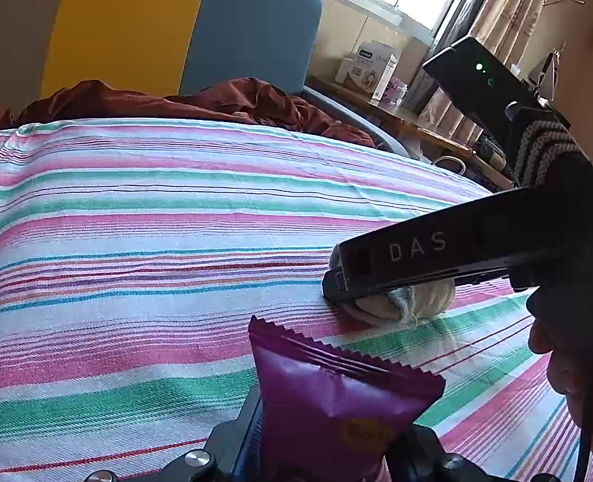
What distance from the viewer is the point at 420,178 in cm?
49.7

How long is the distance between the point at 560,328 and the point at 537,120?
0.244 ft

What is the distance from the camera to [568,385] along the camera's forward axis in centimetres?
8.7

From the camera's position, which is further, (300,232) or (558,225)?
(300,232)

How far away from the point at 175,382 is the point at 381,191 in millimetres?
315

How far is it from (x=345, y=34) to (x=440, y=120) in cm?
64.5

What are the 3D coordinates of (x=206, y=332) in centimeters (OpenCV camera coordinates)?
(-4.0, 3.8, 13.7)

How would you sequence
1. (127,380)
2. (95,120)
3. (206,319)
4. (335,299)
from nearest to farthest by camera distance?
(127,380) → (206,319) → (335,299) → (95,120)

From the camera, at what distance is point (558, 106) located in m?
1.960

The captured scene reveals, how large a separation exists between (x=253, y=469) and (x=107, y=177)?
0.725ft

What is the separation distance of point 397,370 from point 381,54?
4.383ft

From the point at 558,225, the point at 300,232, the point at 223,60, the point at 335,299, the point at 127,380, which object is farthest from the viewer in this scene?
the point at 223,60

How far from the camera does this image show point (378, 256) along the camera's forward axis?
0.398ft

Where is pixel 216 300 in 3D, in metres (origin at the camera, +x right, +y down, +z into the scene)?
(-0.038, 0.028, 0.155)

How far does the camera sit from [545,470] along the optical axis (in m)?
0.114

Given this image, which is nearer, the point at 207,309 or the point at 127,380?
the point at 127,380

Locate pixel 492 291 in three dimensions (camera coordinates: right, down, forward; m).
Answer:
(0.182, 0.040, 0.269)

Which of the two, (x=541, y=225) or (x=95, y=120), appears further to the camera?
(x=95, y=120)

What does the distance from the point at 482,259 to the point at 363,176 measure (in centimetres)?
31.3

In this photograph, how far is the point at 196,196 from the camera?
22.8 centimetres

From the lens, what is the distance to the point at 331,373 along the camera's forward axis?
7.9 cm

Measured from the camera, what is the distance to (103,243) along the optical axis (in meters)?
0.160

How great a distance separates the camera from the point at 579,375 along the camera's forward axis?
0.267 feet
